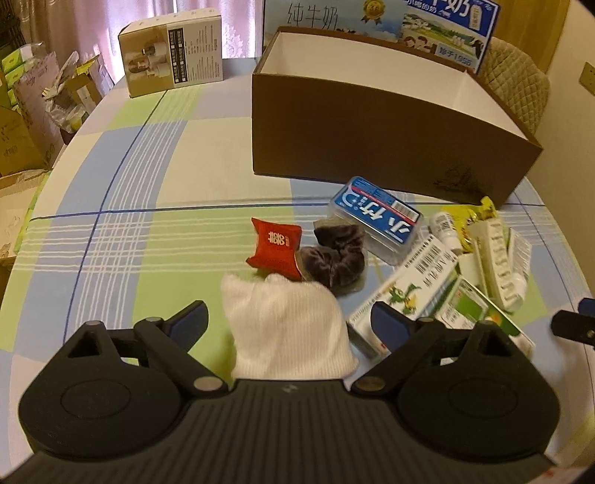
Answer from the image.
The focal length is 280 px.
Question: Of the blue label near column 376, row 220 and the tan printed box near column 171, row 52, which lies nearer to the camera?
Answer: blue label

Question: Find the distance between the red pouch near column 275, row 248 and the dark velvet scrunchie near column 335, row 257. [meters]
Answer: 0.047

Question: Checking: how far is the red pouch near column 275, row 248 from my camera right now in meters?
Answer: 0.220

